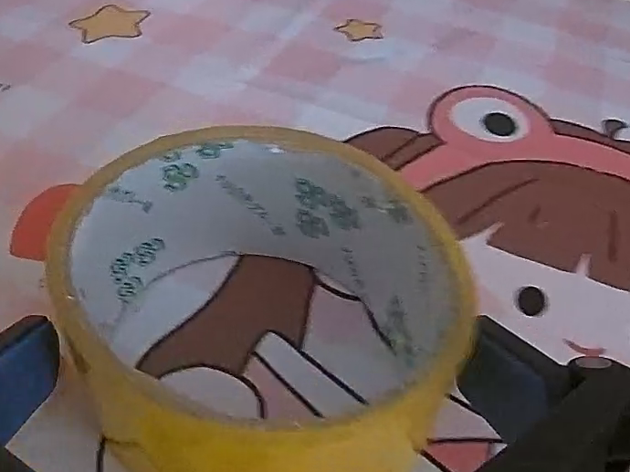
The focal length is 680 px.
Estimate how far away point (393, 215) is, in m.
0.14
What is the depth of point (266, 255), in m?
0.19
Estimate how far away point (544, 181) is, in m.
0.22
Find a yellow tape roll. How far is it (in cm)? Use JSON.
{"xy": [183, 200], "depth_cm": 17.1}
